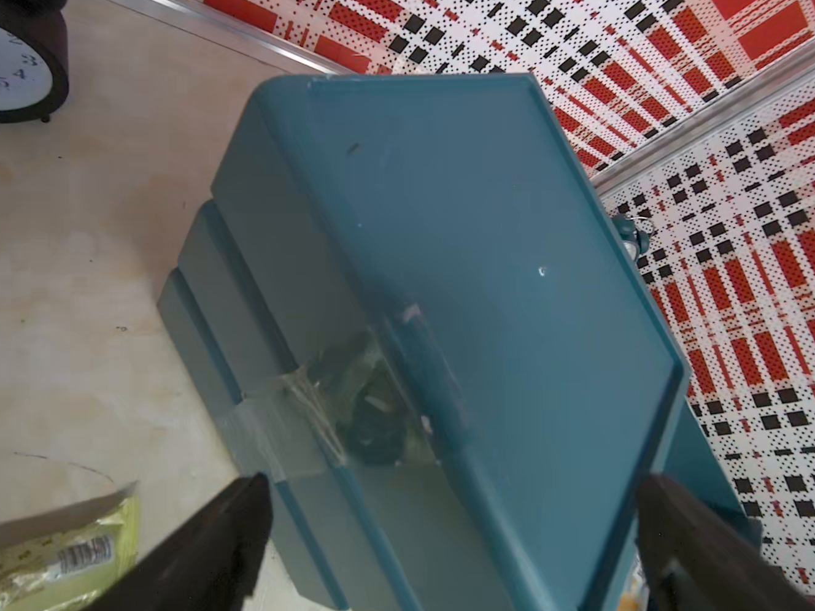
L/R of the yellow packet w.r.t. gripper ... left
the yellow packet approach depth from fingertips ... 4.2 centimeters
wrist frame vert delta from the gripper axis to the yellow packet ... 11.7 centimeters down
